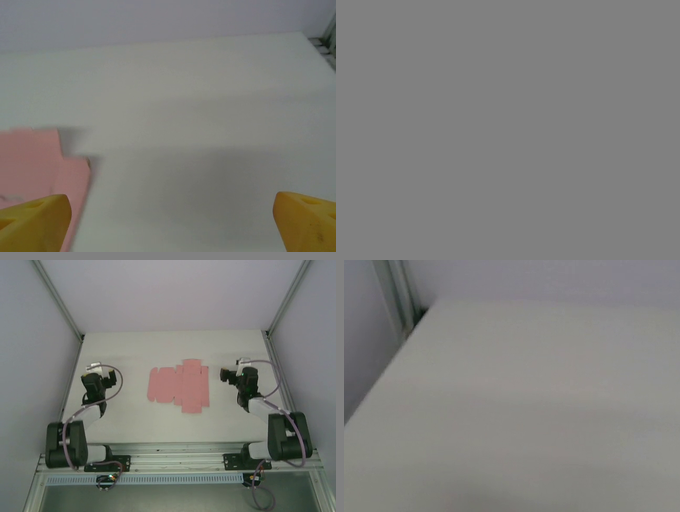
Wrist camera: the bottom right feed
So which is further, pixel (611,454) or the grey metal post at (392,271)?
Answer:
The grey metal post at (392,271), by depth.
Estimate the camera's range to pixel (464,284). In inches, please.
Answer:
23.0 inches or so.
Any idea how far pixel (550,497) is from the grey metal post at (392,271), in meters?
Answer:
They're about 0.449 meters apart.
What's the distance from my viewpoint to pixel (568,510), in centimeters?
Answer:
About 25.0 centimeters.
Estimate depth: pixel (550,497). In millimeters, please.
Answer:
The depth is 259 millimeters.
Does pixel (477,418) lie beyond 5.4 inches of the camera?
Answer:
yes
